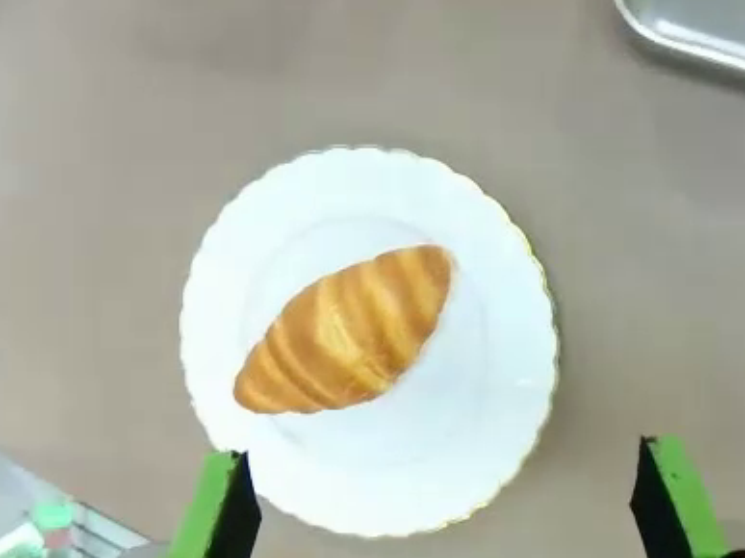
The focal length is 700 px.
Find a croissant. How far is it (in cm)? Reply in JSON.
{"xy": [351, 331], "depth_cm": 34.7}
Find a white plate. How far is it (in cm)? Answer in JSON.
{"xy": [405, 462], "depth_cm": 38.5}
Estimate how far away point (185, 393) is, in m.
0.426
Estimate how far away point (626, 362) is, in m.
0.360
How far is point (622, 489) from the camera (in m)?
0.364
